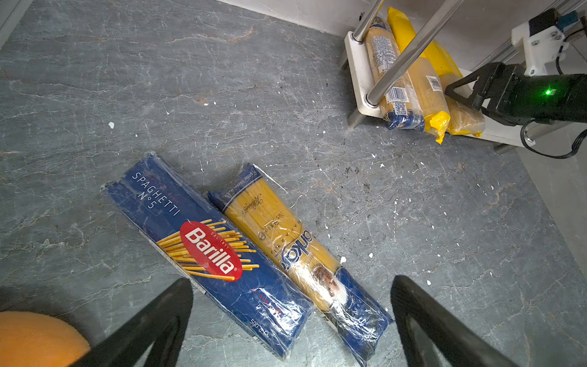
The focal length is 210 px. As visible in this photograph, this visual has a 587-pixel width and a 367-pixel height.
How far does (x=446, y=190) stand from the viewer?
44.0cm

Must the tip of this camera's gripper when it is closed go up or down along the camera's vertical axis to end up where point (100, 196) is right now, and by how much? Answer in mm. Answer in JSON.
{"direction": "up", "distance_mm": 25}

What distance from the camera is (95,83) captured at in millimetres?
302

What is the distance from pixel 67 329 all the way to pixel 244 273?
0.16m

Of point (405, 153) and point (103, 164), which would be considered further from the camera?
point (405, 153)

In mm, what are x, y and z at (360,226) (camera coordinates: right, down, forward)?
(111, 82, 341)

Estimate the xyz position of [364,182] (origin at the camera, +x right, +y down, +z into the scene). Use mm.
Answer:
(132, 14, 380)

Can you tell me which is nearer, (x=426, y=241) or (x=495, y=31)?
(x=426, y=241)

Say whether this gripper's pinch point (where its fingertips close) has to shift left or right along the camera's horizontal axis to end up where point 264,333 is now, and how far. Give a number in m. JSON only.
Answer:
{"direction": "left", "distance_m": 0.029}

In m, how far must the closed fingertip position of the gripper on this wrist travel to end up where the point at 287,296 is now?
0.16

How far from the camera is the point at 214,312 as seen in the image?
0.24 metres

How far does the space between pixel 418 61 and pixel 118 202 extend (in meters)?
0.53

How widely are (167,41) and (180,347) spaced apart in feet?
1.45

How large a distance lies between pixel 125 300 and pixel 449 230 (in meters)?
0.52

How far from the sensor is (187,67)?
14.17 inches

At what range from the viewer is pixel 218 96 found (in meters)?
0.36

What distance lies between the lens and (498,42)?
0.64 meters

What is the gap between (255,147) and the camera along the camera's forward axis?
0.34 m

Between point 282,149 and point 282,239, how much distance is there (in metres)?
0.15

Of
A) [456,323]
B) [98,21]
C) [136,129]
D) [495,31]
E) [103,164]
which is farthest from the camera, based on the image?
[495,31]

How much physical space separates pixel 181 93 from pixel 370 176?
357 mm

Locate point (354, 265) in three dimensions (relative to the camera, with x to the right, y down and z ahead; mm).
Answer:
(94, 131, 313)

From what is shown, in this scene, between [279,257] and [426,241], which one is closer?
[279,257]

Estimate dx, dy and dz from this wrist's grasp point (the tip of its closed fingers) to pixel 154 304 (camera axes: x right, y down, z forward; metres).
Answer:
(-0.050, -0.006, -0.020)

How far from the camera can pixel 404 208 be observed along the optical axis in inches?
15.17

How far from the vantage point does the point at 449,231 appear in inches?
15.64

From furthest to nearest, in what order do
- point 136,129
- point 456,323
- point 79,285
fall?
point 136,129, point 79,285, point 456,323
